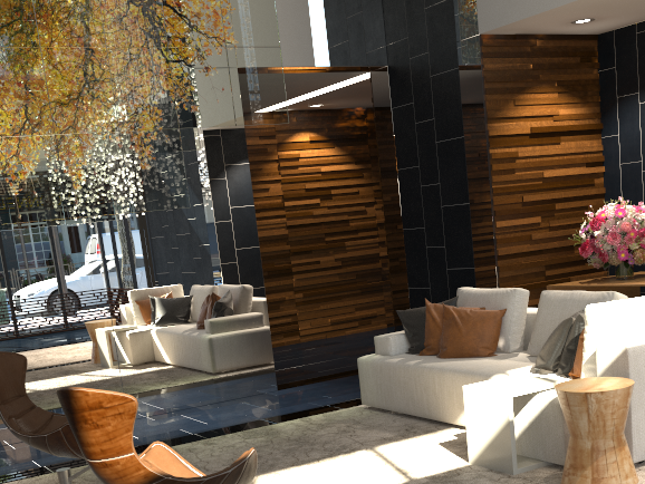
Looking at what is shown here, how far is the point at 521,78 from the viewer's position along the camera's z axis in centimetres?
834

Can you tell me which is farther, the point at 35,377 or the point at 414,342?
the point at 35,377

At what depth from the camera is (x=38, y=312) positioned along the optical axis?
771 cm

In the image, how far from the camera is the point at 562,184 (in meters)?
8.57

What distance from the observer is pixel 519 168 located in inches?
328

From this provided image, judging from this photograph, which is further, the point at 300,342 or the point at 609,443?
the point at 300,342

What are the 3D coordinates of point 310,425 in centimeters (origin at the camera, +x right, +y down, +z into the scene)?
(-9, 134, 695)

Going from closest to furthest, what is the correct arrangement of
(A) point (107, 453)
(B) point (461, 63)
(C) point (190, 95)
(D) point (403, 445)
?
(A) point (107, 453) → (D) point (403, 445) → (C) point (190, 95) → (B) point (461, 63)

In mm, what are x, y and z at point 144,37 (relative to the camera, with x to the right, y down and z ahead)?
(-1250, -1408, 7281)

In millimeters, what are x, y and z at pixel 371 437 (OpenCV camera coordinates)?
(322, 1304, 6336)

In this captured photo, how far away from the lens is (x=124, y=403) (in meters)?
3.75

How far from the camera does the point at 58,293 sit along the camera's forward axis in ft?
25.6

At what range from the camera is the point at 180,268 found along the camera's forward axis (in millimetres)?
8294

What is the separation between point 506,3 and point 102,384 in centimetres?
440

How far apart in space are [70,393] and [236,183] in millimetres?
4916

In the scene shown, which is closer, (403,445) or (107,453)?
(107,453)

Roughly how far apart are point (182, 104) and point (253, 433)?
8.06 feet

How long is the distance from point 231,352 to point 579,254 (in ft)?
10.6

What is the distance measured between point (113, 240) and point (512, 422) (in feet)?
13.6

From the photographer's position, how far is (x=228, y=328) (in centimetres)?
848

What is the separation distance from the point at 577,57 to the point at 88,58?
4148 millimetres

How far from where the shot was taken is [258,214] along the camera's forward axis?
11.9m

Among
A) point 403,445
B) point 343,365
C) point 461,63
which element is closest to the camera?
point 403,445
